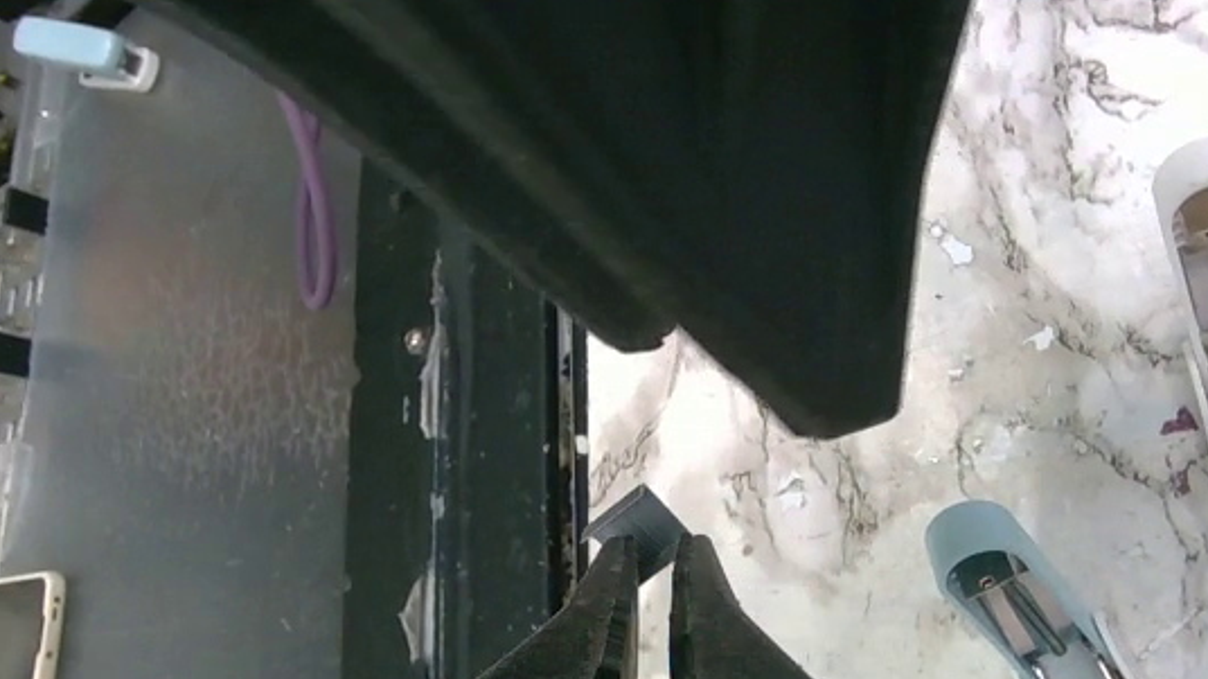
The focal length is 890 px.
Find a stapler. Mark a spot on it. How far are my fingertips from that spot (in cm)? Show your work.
Where the fingertips would meet: at (668, 558), depth ≈ 14.9 cm
Stapler: at (983, 553), depth ≈ 20.0 cm
Ahead = object depth - fingertip depth = 20.0 - 14.9 = 5.1 cm
Right of the fingertips ≈ 6.9 cm
Down from the fingertips ≈ 0.6 cm
Distance = √(ahead² + right² + down²) = √(5.1² + 6.9² + 0.6²) = 8.6 cm
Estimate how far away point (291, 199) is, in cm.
50.0
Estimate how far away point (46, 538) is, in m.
0.590
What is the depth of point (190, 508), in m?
0.501
